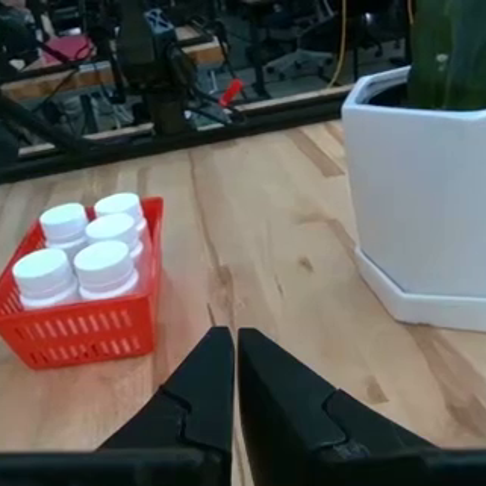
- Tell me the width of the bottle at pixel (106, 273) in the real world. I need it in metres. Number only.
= 0.035
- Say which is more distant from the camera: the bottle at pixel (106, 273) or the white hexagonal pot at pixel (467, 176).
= bottle
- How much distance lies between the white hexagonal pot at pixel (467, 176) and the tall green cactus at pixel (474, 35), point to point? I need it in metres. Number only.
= 0.071
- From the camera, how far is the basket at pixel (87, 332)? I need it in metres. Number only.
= 0.315
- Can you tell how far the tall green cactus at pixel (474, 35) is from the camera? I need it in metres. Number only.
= 0.244
